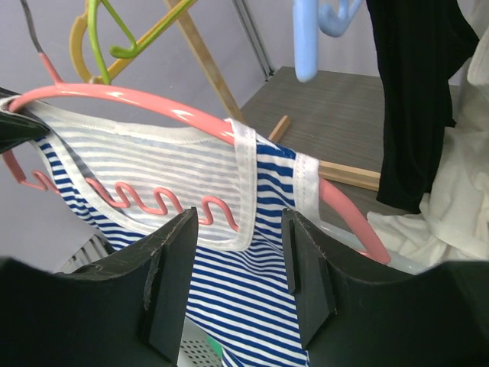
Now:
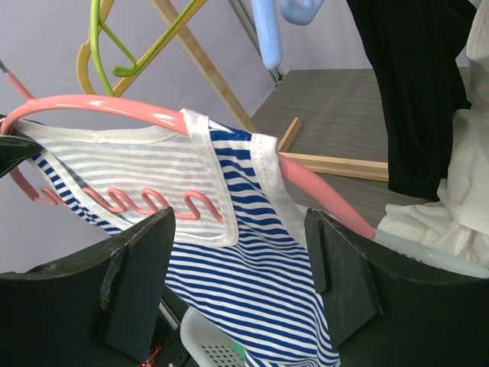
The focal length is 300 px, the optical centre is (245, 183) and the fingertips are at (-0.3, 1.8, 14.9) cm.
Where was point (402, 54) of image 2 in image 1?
[413, 72]
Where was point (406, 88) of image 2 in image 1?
[410, 105]
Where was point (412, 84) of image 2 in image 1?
[416, 102]
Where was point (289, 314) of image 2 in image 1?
[282, 322]
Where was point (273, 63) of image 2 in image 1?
[307, 76]
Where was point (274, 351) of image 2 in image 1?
[263, 359]
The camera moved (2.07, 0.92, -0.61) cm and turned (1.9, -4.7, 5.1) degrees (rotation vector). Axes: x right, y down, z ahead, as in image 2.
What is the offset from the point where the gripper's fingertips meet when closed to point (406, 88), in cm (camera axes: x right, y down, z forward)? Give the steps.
Same point in image 1: (410, 105)
Lens distortion: small
Corrected for the turn = (410, 105) rotated by (-1.9, 4.7, -5.1) degrees = (434, 96)
Shift in x = 434 - 406 = 28 px
Pixels from centre = 434 - 245 = 189 px
Depth = (focal length * move right - pixels from centre * move ahead) / shift = (300 * 2.07 - 189 * (-0.61)) / 28 = (621 - (-115.29)) / 28 = 736.29 / 28 = 26.3 cm
Right of the camera = (x - centre x) * depth / focal length = (406 - 245) * 26.3 / 300 = 14.1 cm
Down from the camera = (y - centre y) * depth / focal length = (88 - 183) * 26.3 / 300 = -8.3 cm
Offset = (right, down, depth) - fingertips = (14.1, -8.3, 26.3) - (-0.3, 1.8, 14.9) = (14.4, -10.1, 11.4) cm
Between the fingers? no
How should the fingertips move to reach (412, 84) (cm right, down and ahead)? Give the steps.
Same point in image 1: (416, 102)
Lens distortion: small
Corrected for the turn = (416, 102) rotated by (-1.9, 4.7, -5.1) degrees = (440, 92)
Shift in x = 440 - 412 = 28 px
Pixels from centre = 440 - 245 = 195 px
Depth = (focal length * move right - pixels from centre * move ahead) / shift = (300 * 2.07 - 195 * (-0.61)) / 28 = (621 - (-118.95)) / 28 = 739.95 / 28 = 26.4 cm
Right of the camera = (x - centre x) * depth / focal length = (412 - 245) * 26.4 / 300 = 14.7 cm
Down from the camera = (y - centre y) * depth / focal length = (84 - 183) * 26.4 / 300 = -8.7 cm
Offset = (right, down, depth) - fingertips = (14.7, -8.7, 26.4) - (-0.3, 1.8, 14.9) = (15.0, -10.5, 11.5) cm
Between the fingers? no
